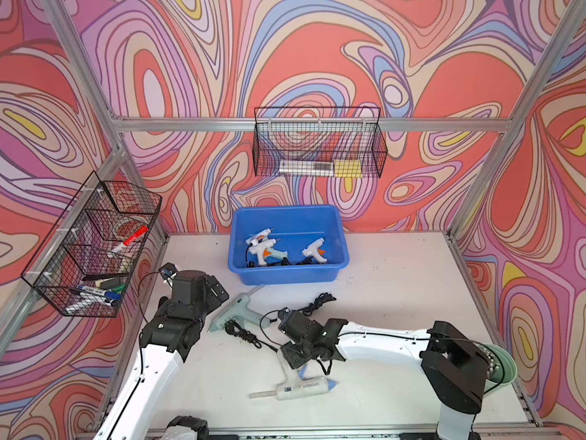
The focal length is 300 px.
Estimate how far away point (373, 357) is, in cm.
56.0
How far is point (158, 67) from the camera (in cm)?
81.3
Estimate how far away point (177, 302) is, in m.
0.569
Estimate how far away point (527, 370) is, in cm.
87.8
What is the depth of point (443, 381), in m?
0.453
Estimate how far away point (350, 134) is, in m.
0.966
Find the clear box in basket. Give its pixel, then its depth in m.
(286, 168), 0.838 m
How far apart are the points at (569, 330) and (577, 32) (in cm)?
71.5
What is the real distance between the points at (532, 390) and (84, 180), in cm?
133.4
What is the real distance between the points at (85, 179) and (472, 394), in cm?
94.9
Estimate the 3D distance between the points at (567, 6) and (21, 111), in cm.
123.7
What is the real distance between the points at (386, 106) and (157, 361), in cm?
89.6
